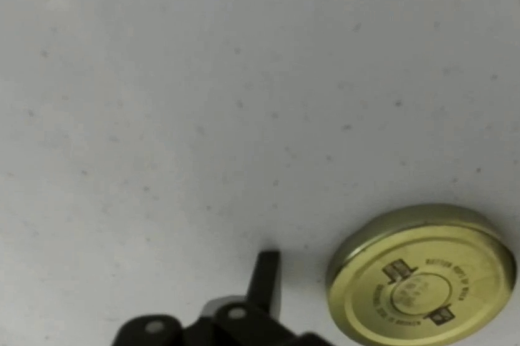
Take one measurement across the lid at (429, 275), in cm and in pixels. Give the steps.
Actual size ~ 6.5 cm
Edges: (328, 296), (513, 259)
Size in pixels = sqrt((513 - 328)**2 + (296 - 259)**2) = 189 px
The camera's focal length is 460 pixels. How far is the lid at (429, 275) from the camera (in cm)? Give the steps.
Depth = focal length * actual size / size in pixels = 460 * 6.5 / 189 = 15.8 cm
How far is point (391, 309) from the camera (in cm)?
16.6
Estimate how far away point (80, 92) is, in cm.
11.5
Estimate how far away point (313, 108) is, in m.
0.124
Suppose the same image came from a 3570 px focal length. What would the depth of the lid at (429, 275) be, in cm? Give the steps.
Depth = focal length * actual size / size in pixels = 3570 * 6.5 / 189 = 122.8 cm
